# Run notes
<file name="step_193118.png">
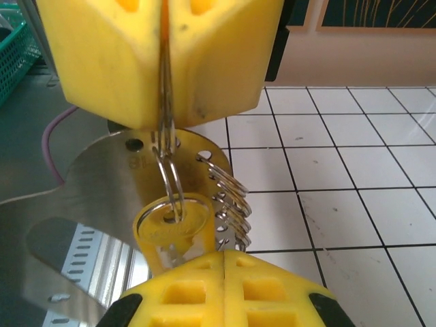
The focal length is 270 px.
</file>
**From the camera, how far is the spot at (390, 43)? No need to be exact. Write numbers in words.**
sixty-four centimetres

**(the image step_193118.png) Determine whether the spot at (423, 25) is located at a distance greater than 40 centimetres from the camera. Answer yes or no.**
yes

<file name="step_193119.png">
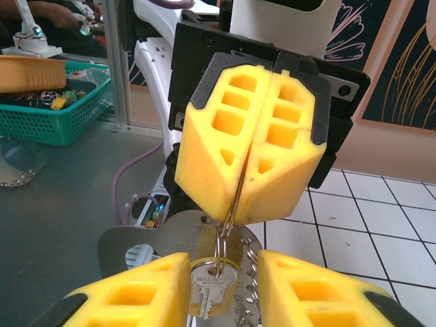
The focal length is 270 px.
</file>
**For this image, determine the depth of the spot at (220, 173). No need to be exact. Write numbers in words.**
eight centimetres

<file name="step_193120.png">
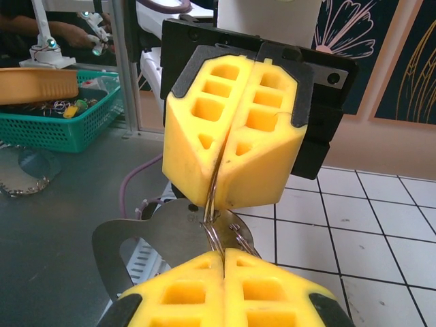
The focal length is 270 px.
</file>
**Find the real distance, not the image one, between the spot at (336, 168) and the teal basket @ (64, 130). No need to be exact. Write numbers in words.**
sixty-four centimetres

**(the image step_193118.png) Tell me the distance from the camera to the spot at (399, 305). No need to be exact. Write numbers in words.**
thirty-two centimetres

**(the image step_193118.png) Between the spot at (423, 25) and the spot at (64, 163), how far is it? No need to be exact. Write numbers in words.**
eighty-three centimetres

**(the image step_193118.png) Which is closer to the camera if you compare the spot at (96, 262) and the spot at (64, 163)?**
the spot at (96, 262)

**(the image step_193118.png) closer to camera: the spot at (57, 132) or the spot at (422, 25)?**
the spot at (57, 132)

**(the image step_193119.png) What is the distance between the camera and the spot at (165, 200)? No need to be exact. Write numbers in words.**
fifty-two centimetres

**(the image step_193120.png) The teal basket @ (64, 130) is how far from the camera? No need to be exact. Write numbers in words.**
fifty-nine centimetres

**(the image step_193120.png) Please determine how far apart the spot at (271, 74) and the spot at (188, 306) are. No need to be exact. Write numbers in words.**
nine centimetres

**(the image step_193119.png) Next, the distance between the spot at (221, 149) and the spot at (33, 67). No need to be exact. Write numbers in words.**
sixty-six centimetres

